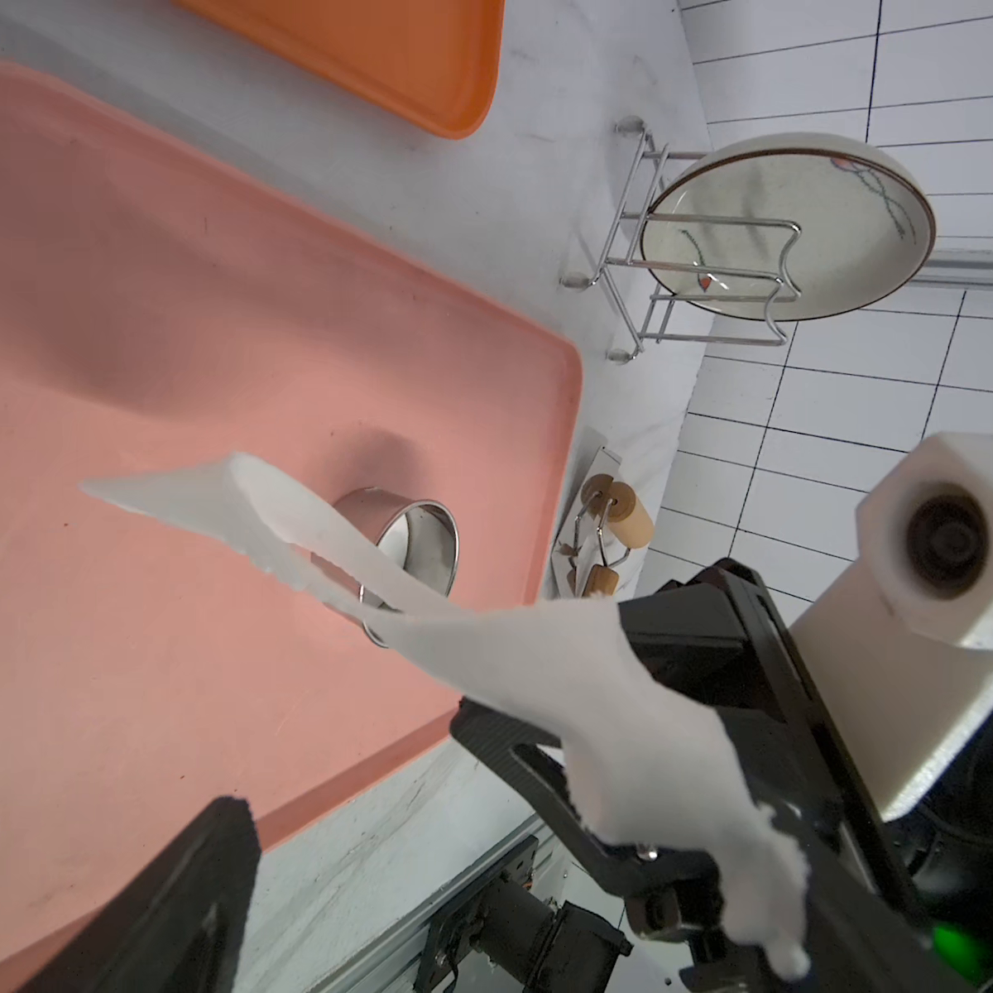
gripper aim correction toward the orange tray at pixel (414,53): 0.016 m to the left; 0.140 m up
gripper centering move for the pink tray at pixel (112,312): 0.107 m to the left; 0.057 m up
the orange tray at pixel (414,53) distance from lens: 0.246 m
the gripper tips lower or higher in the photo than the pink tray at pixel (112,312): lower
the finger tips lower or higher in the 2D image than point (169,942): higher
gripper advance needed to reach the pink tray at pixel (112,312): 0.118 m
